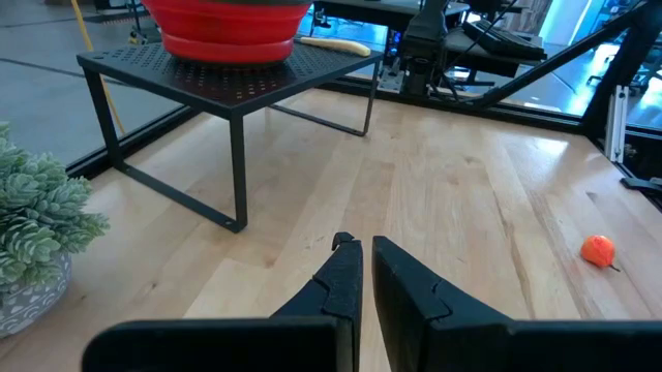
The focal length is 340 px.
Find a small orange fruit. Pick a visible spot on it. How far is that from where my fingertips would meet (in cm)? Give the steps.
Where the fingertips would meet: pixel (364, 248), depth ≈ 11.0 cm
Small orange fruit: pixel (598, 249), depth ≈ 35.3 cm
Forward = object depth − fingertip depth = 35.3 − 11.0 = 24.3 cm
Right of the fingertips ≈ 27.2 cm
Down from the fingertips ≈ 4.5 cm
Total distance = √(forward² + right² + down²) = √(24.3² + 27.2² + 4.5²) = 36.8 cm
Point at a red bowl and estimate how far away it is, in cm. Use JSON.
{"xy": [229, 25], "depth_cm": 30.4}
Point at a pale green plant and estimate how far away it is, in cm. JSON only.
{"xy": [37, 223], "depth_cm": 19.7}
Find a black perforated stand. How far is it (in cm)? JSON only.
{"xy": [233, 76], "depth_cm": 33.6}
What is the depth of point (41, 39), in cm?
370.6
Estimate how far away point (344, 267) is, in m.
0.08
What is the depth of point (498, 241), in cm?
37.8
